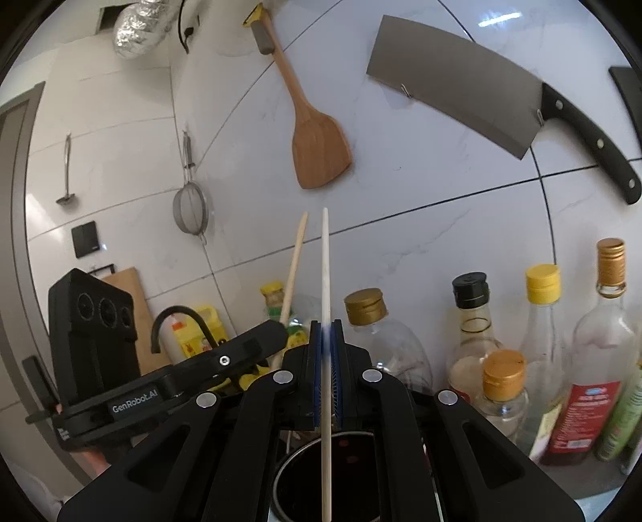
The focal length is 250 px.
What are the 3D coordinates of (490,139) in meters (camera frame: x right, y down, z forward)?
(0.150, -0.112, 0.158)

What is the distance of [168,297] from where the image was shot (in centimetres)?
62.7

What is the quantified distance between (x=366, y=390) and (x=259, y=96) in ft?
1.432

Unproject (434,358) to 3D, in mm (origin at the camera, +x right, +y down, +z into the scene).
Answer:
(142, 113, 269)

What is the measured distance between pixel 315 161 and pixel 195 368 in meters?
0.272

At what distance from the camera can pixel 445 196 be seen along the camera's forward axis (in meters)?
0.211

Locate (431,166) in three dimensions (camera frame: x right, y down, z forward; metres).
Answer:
(0.108, -0.097, 0.210)

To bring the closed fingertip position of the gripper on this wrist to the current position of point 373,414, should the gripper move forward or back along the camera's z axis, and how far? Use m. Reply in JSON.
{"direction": "back", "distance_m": 0.063}

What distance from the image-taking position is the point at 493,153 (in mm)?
162

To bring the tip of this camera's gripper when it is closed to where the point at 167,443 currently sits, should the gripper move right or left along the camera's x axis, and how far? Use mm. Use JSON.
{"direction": "left", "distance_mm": 44}

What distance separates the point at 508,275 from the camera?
0.611 feet

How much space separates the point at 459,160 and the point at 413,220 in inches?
3.21

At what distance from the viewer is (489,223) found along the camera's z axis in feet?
0.615

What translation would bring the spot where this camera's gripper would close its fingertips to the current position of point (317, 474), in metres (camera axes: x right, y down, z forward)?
(-0.004, 0.146, 0.032)

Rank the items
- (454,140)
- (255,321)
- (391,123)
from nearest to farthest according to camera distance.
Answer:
(454,140) < (391,123) < (255,321)

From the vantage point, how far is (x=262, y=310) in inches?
21.60

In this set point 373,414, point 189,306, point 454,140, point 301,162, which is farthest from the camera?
point 189,306

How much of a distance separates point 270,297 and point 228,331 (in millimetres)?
432

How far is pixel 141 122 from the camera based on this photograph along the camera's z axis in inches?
22.44

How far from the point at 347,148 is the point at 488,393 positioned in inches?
10.67

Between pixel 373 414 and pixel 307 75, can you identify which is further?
pixel 307 75

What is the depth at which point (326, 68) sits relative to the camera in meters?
0.238

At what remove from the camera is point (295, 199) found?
35.6cm

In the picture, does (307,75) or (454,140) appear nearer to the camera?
(454,140)

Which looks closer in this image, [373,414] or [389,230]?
[373,414]

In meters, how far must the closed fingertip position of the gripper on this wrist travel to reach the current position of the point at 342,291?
0.223

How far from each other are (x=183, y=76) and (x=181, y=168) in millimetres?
342
